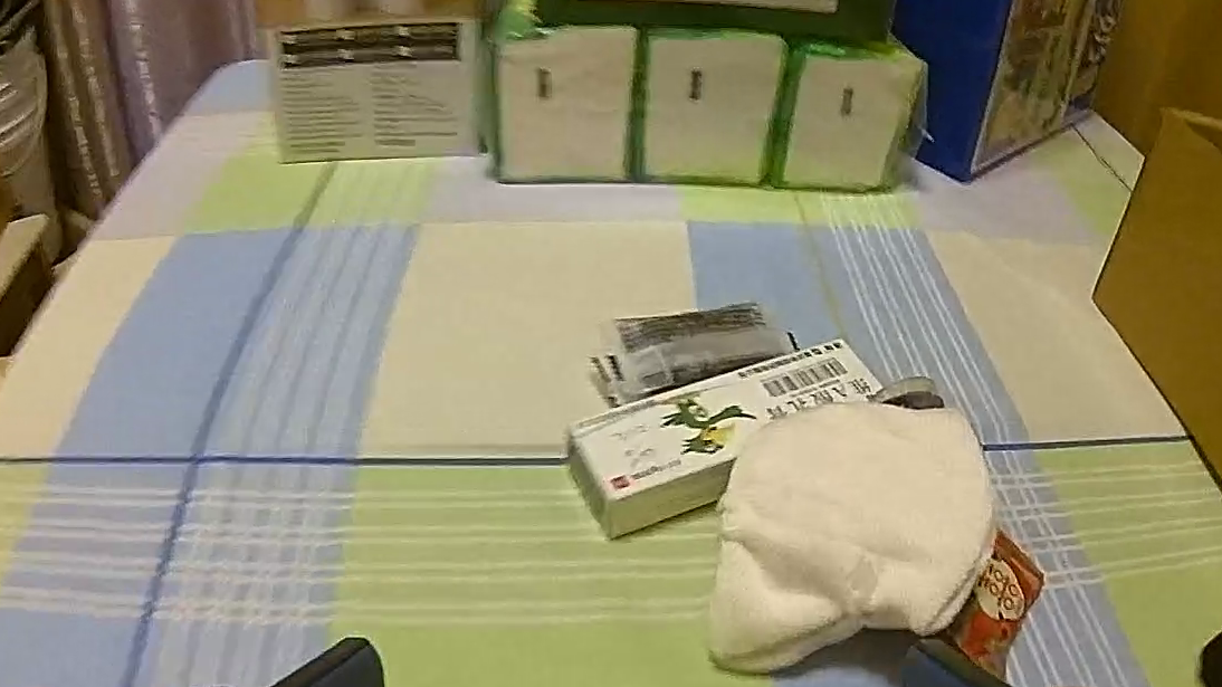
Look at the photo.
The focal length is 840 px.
To set a sponge in the same half of the image as the white knitted cloth seen at (x=856, y=515), should the robot put it in the left or right half? right
If I push the white knitted cloth seen at (x=856, y=515) from its left side, will it move away from the centre or toward the centre of the photo? away from the centre
